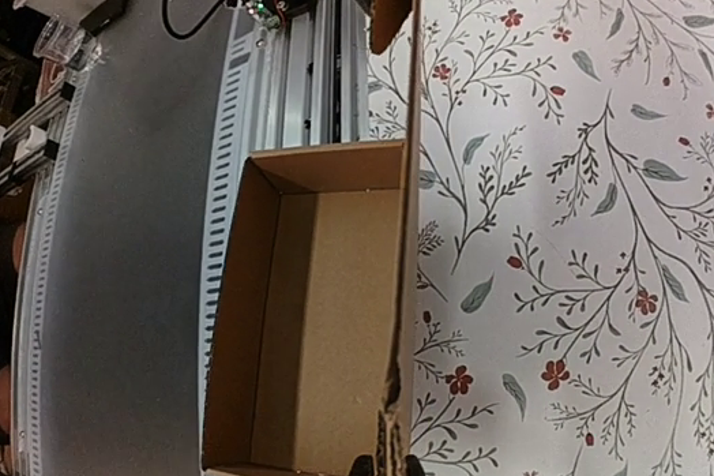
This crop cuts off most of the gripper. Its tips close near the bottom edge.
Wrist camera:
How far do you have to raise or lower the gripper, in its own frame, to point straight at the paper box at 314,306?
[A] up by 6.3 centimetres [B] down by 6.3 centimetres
[B]
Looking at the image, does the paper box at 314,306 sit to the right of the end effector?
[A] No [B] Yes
[A]
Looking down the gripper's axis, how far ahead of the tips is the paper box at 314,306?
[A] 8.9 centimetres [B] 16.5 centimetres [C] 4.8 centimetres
[B]
